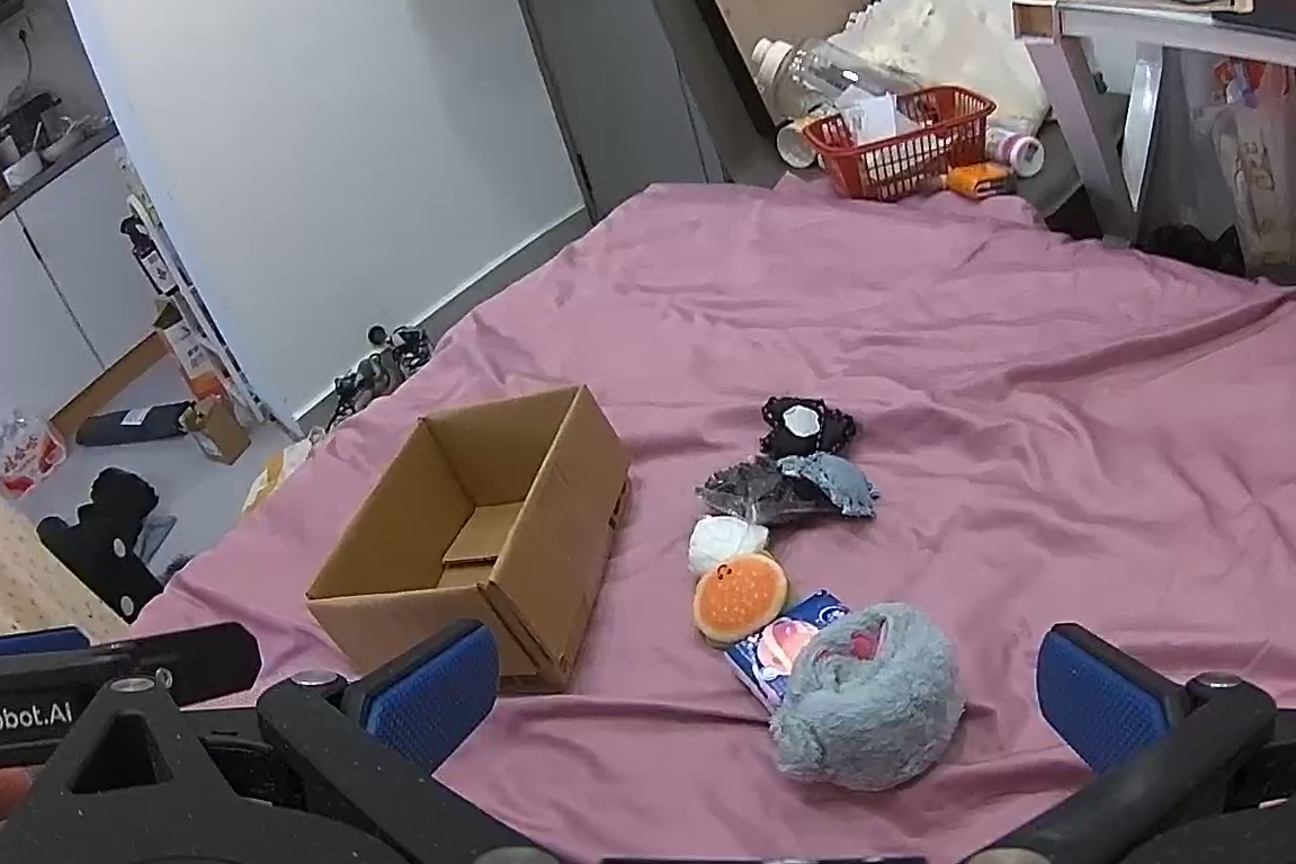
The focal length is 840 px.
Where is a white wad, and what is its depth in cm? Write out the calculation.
Pixel: (722, 542)
Endpoints: (686, 552), (757, 524)
Span in the image = sqrt((757 - 686)**2 + (552 - 524)**2) = 76 px
Real span ~ 4.6 cm
Distance from the camera = focal length * real span / span in the image = 840 * 4.6 / 76 = 50.8 cm
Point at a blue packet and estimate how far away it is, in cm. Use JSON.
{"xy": [781, 649], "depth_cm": 44.4}
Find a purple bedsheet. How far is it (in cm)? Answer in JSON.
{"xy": [1080, 404], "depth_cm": 56.1}
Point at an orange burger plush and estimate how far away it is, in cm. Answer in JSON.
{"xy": [739, 598], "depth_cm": 46.5}
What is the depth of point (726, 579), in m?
0.473
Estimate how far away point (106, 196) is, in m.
1.909
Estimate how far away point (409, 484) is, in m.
0.573
